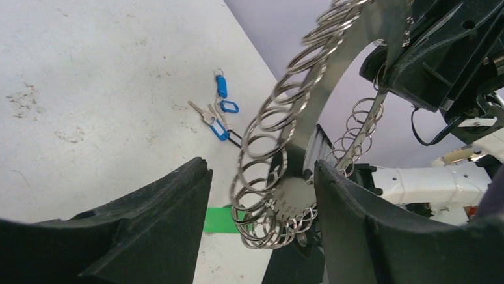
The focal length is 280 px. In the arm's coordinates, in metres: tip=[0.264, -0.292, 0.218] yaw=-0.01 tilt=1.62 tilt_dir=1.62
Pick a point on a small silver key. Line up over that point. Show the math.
Small silver key: at (209, 118)
Where the gripper would land: (80, 250)
Gap right in the picture ≈ 0.090 m
Gap up in the picture ≈ 0.231 m
Picture right, in the arm's axes = (cos(yaw), sin(yaw)) = (cos(-0.01), sin(-0.01)) = (1.000, -0.010)
Picture up, in the arm's axes = (-sin(yaw), cos(yaw)) = (0.010, 1.000)
Move = gap right · picture right + gap up · picture up = 0.090 · (1.000, -0.010) + 0.231 · (0.010, 1.000) = (0.092, 0.230) m
Goal = tip + move = (0.264, -0.292) + (0.092, 0.230) = (0.356, -0.062) m
Length of the move = √(0.092² + 0.230²) = 0.248 m
Already lined up (within 0.02 m)? 0.248 ≥ 0.02, so no
